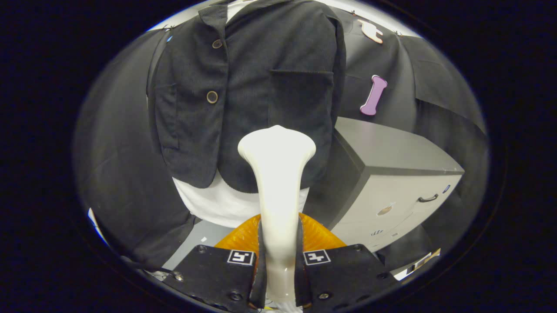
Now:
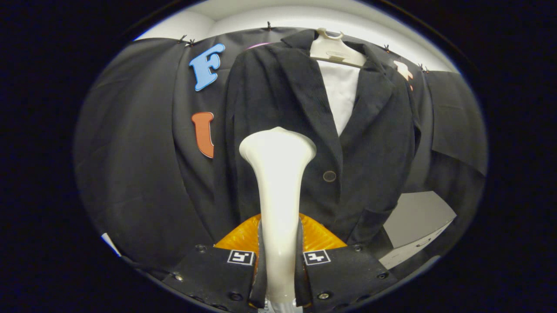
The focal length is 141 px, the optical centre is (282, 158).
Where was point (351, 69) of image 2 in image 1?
out of view
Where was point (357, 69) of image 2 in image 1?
out of view
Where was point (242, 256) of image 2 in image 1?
on the gripper
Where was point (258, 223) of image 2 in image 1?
on the gripper
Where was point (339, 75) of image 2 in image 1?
out of view
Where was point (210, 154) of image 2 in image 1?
hidden
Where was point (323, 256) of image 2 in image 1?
on the gripper
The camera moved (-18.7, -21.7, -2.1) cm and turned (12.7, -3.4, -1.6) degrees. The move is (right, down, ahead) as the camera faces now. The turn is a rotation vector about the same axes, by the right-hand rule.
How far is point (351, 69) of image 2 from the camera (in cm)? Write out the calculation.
Match in image 1: out of view, so can't triangulate
Depth ≈ 17.5 cm
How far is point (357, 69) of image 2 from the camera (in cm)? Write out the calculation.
Match in image 1: out of view, so can't triangulate
Depth ≈ 17.3 cm
